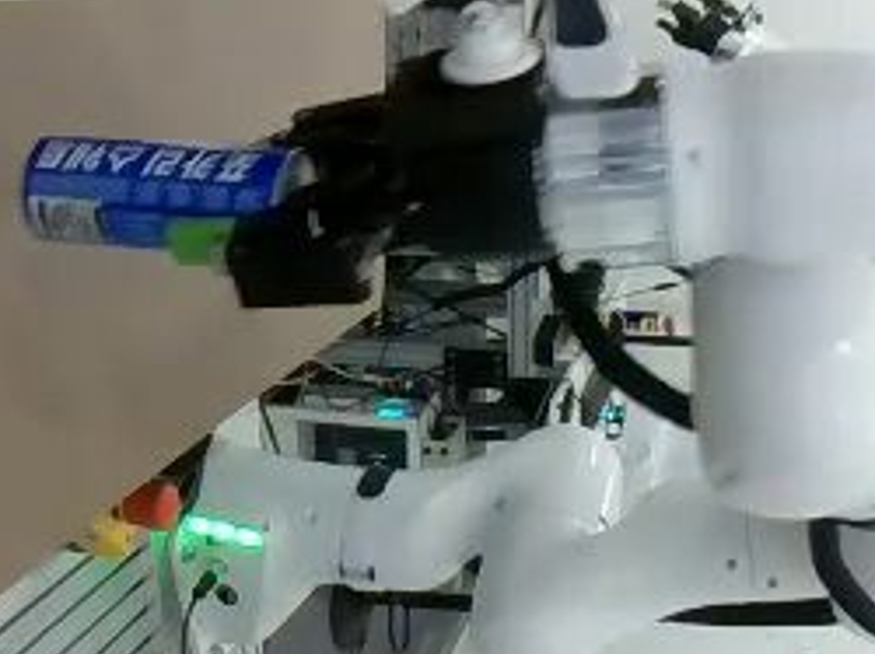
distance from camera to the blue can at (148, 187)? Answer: 22.0 in.
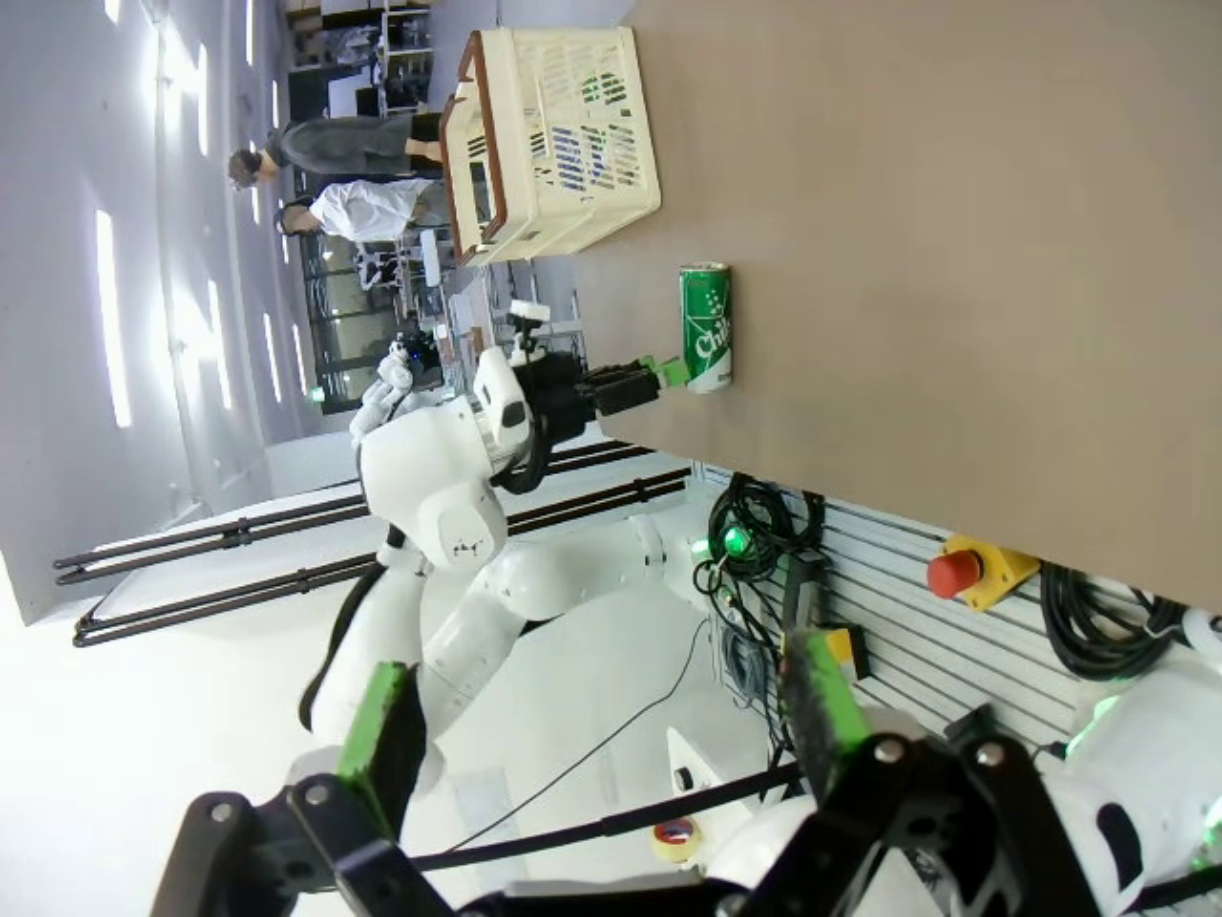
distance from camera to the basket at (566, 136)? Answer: 29.3 in.
